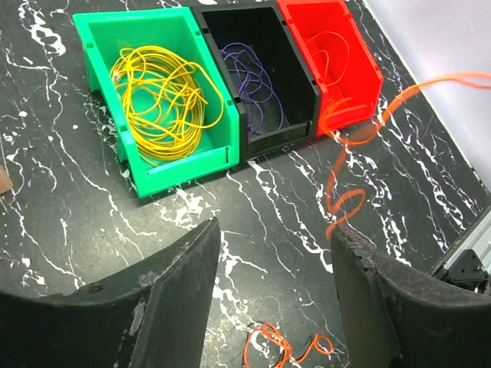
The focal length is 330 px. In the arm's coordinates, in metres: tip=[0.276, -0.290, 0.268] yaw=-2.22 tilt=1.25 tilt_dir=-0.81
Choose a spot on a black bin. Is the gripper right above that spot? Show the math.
Black bin: at (248, 24)
Where the gripper would land: (176, 270)
Error right in the picture ≈ 0.051 m
Error up in the picture ≈ 0.316 m
Picture right, in the arm's axes = (cos(yaw), sin(yaw)) = (cos(-2.22), sin(-2.22)) = (-0.605, -0.797)
Picture up, in the arm's axes = (-sin(yaw), cos(yaw)) = (0.797, -0.605)
Move = error right · picture right + error up · picture up = 0.051 · (-0.605, -0.797) + 0.316 · (0.797, -0.605) = (0.221, -0.232) m
Target = tip + move = (0.276, -0.290) + (0.221, -0.232) = (0.497, -0.522) m
Distance to move = √(0.221² + (-0.232)²) = 0.320 m
Lined up (within 0.02 m)? 0.320 ≥ 0.02, so no
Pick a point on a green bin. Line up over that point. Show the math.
Green bin: at (113, 31)
Where the gripper would land: (176, 270)
Error right in the picture ≈ -0.100 m
Error up in the picture ≈ 0.229 m
Picture right, in the arm's axes = (cos(yaw), sin(yaw)) = (cos(-2.22), sin(-2.22)) = (-0.605, -0.797)
Picture up, in the arm's axes = (-sin(yaw), cos(yaw)) = (0.797, -0.605)
Move = error right · picture right + error up · picture up = -0.100 · (-0.605, -0.797) + 0.229 · (0.797, -0.605) = (0.243, -0.059) m
Target = tip + move = (0.276, -0.290) + (0.243, -0.059) = (0.519, -0.349) m
Distance to move = √(0.243² + (-0.059)²) = 0.250 m
Already lined up (within 0.02 m)? 0.250 ≥ 0.02, so no
